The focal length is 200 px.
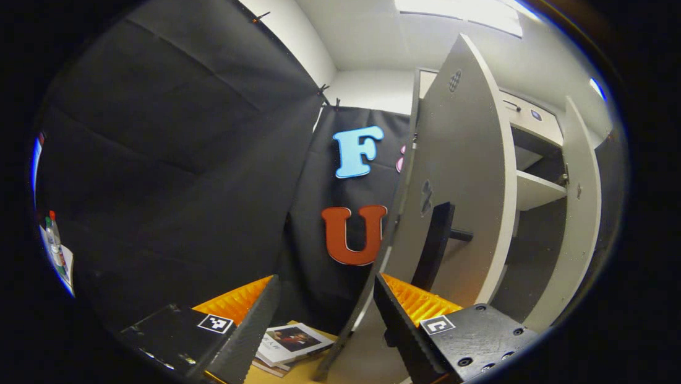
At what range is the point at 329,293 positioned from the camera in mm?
858

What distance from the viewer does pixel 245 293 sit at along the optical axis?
0.105m

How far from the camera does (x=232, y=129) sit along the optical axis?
61.4 centimetres

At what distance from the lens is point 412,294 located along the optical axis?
0.110 m

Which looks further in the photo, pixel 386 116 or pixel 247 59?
pixel 386 116

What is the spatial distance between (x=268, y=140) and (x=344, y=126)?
19.06 inches

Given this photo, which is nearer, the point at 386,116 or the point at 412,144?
the point at 412,144

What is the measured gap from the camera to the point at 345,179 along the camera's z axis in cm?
94.6

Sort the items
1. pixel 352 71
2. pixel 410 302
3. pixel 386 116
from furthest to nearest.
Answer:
1. pixel 352 71
2. pixel 386 116
3. pixel 410 302

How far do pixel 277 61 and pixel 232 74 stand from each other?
0.750 feet

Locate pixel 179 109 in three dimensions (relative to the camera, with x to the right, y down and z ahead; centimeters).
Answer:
(-49.7, -28.9, 41.5)

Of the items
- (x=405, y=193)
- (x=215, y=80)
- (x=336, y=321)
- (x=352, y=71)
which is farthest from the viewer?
(x=352, y=71)

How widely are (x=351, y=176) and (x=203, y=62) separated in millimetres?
835

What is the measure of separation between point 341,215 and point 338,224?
0.046m

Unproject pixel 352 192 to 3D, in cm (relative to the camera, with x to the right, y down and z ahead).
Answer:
(5.7, 0.5, 91.9)

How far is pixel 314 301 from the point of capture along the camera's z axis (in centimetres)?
86.2

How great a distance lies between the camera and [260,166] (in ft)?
2.437

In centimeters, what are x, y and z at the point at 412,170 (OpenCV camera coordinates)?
(13.2, -4.5, 34.9)

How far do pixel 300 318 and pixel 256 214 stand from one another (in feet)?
2.244

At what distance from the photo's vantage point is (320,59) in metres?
1.499

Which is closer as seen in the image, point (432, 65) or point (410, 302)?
point (410, 302)

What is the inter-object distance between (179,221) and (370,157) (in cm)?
87.5

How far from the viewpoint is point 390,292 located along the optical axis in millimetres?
119
